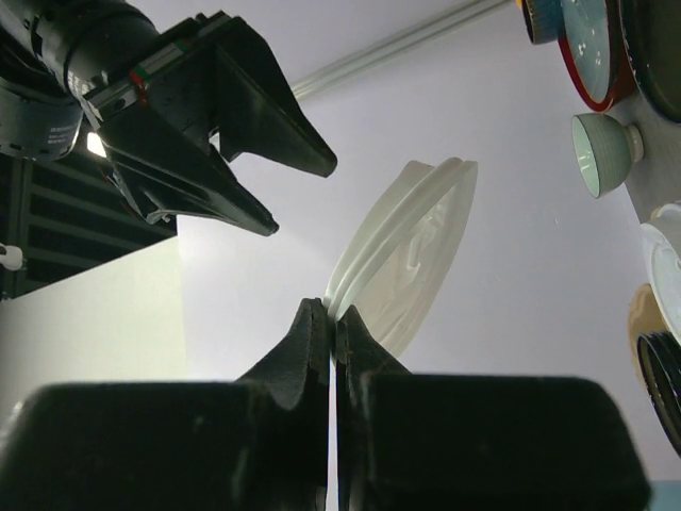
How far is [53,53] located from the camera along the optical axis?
0.20 m

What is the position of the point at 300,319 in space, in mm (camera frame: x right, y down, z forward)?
(-12, 18, 121)

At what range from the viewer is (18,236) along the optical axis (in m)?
1.71

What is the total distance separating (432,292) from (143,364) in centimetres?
104.1

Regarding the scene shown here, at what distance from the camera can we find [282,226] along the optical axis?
0.90 m

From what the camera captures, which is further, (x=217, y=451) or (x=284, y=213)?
(x=284, y=213)

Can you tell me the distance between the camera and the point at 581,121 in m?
0.52

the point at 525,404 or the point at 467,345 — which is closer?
the point at 525,404

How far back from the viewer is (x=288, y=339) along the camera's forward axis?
0.345ft

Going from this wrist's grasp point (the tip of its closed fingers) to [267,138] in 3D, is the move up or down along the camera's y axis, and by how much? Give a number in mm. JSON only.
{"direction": "up", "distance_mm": 77}

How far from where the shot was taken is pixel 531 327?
66.7 centimetres

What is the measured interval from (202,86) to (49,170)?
83.20 inches

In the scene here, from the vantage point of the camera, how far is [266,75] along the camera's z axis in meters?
0.19

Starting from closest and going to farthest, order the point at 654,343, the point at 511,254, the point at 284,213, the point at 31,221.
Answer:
the point at 654,343 < the point at 511,254 < the point at 284,213 < the point at 31,221

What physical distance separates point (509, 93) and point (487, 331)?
0.43 meters

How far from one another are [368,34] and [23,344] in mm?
1321

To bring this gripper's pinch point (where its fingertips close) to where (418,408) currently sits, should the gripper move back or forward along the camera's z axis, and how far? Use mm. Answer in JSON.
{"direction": "back", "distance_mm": 117}

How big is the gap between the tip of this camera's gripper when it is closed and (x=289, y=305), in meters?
0.71

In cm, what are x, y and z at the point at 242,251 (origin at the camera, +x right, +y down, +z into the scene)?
(-22.0, -1.3, 92.6)

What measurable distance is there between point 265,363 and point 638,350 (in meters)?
0.34

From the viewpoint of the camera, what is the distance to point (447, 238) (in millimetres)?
170

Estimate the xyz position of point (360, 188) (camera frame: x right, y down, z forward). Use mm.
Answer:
(38, -138, 841)

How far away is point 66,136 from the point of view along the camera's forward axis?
27.0 centimetres

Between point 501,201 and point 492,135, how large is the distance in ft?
0.42

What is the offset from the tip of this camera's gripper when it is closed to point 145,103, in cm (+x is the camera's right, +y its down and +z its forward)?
(-7.8, -8.2, 2.3)

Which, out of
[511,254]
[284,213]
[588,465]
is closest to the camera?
[588,465]

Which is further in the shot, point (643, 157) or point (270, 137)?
point (643, 157)
